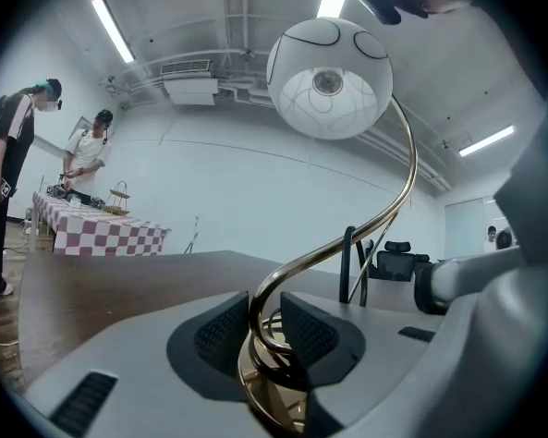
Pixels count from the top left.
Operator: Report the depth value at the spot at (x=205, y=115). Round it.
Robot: 2.0m.
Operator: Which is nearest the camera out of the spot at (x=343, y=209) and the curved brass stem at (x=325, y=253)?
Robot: The curved brass stem at (x=325, y=253).
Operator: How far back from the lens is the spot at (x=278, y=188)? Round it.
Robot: 2.0m.
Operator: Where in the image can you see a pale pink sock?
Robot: There isn't a pale pink sock in this view.
